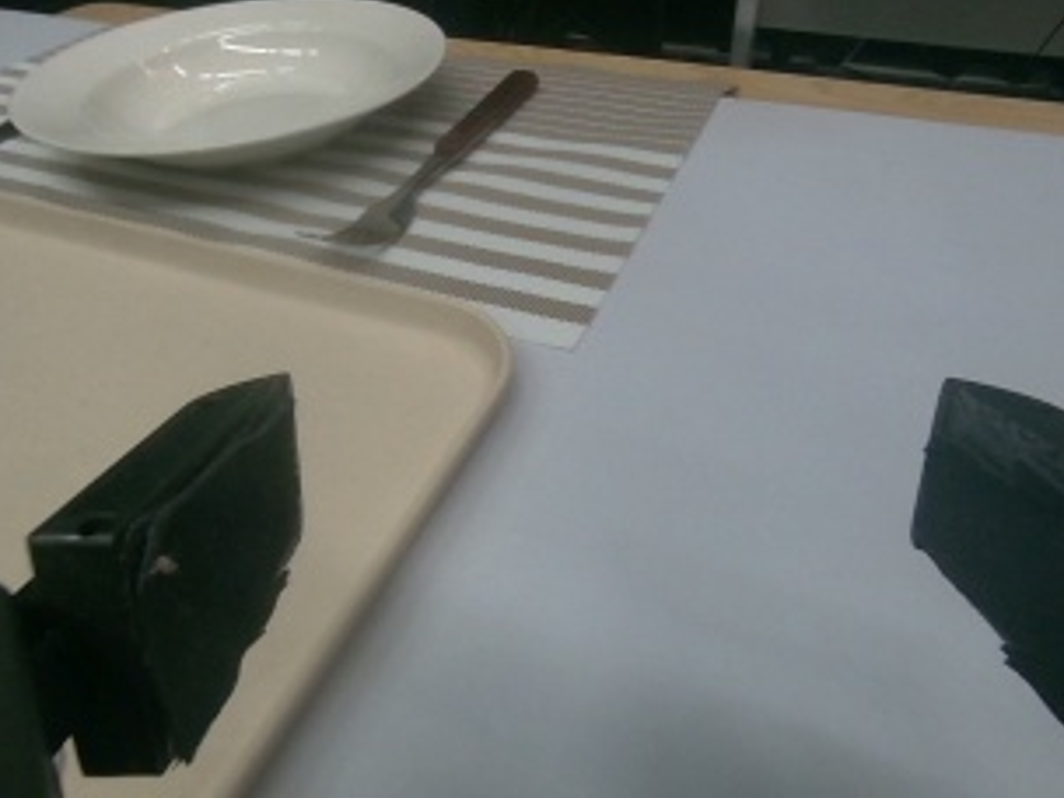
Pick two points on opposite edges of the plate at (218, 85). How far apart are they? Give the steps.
Physical size ≈ 20.3 cm
Edge pixels: (11, 111), (442, 57)
Apparent size = √((442 − 11)² + (111 − 57)²) = 434 px
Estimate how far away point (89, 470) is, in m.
0.225
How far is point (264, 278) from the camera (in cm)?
28.7
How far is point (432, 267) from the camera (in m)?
0.302
